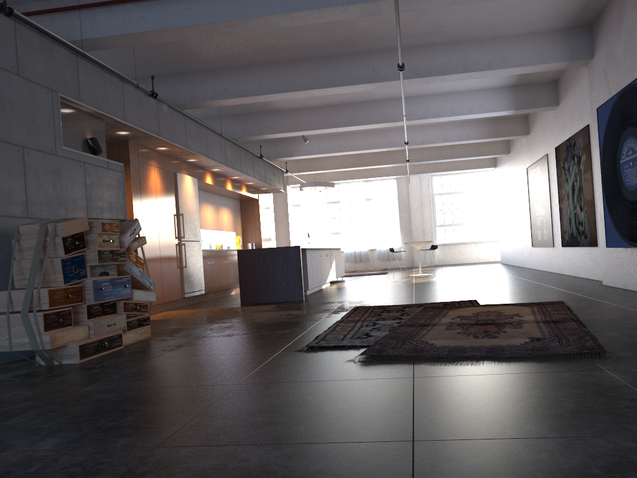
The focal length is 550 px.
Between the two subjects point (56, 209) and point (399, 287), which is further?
point (399, 287)

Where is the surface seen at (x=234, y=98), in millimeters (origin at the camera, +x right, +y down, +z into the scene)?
(-1782, -2541, 9152)

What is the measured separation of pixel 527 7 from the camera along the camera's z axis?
7.58 metres

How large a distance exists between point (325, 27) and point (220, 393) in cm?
605

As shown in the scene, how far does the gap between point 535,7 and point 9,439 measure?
781 cm

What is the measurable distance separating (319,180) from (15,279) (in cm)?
1624

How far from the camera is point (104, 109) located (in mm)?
6860

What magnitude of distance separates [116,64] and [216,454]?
7.99 metres

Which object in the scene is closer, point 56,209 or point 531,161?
point 56,209

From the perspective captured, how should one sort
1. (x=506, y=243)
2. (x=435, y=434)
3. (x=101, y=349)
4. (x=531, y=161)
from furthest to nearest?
(x=506, y=243) → (x=531, y=161) → (x=101, y=349) → (x=435, y=434)

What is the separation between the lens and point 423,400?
9.22ft

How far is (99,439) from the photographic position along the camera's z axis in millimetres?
2534

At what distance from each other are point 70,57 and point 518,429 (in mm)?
6218

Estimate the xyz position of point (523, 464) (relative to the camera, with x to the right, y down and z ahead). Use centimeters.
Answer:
(63, 74, 192)

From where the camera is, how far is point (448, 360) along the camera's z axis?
374 cm

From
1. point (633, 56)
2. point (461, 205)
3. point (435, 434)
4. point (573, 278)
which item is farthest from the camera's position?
point (461, 205)

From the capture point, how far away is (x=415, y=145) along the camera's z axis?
14557 millimetres

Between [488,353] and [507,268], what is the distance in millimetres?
12673

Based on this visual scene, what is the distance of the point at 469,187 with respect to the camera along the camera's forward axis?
22933 mm

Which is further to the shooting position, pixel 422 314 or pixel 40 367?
pixel 422 314

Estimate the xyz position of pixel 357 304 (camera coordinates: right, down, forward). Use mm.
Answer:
(232, 794, 8264)

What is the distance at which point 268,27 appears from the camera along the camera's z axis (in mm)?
6425

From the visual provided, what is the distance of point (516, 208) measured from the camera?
16519 mm
